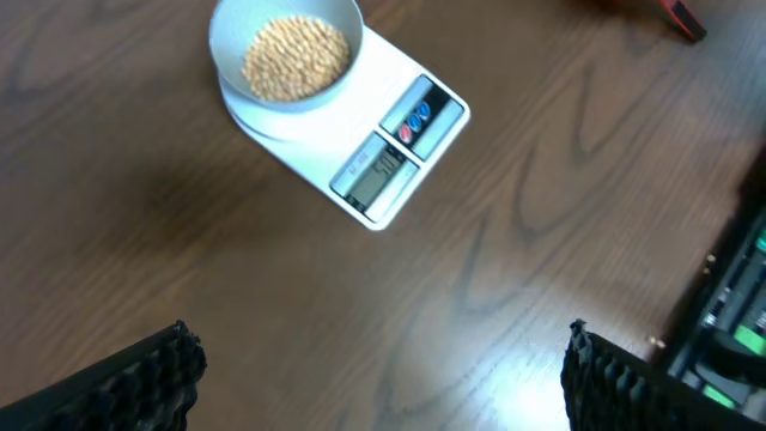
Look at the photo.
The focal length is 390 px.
**Work out how far left or right the bowl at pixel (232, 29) is from the claw.**
Left 12.7 cm

**Tell me whether the scale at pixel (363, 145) is left or right of the end effector.**
Left

**As seen by the hand camera, should the hand move up or down to line up on the bowl?**
Up

**What's the camera depth reading for the scale?**
About 35.5 cm

**Forward gap along the gripper's axis between gripper tips and the bowl?**
About 28.3 cm

